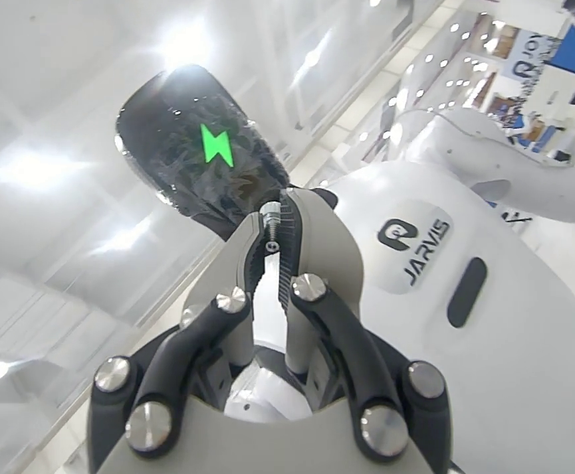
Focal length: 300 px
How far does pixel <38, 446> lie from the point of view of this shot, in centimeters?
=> I'd say 350.3 centimeters.
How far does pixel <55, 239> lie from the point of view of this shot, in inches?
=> Maybe 105.3 inches.
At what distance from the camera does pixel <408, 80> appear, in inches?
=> Maybe 172.2 inches.
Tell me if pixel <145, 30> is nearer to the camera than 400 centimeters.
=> Yes
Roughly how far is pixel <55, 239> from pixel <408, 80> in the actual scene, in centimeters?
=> The distance is about 498.9 centimeters.
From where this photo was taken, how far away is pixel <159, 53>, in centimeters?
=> I'd estimate 236.0 centimeters.
